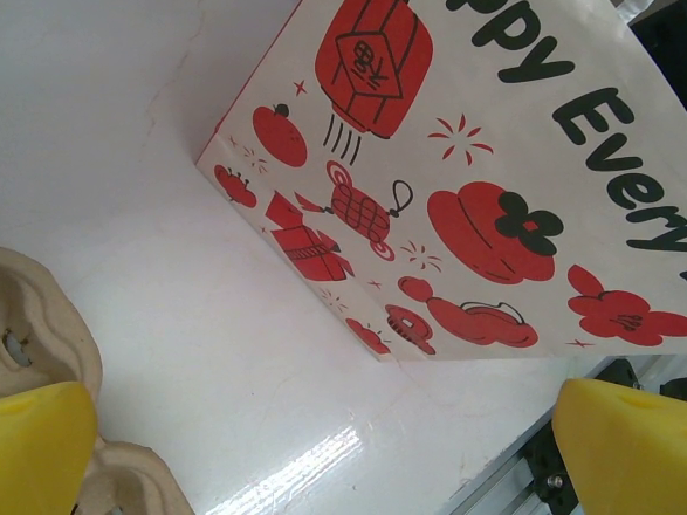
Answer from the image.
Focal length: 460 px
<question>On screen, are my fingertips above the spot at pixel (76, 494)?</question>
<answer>yes</answer>
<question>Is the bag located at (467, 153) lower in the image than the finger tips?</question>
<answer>no</answer>
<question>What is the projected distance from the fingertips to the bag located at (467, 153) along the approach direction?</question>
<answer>roughly 9.6 centimetres</answer>
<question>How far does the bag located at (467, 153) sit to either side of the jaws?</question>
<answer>5.4 centimetres right</answer>
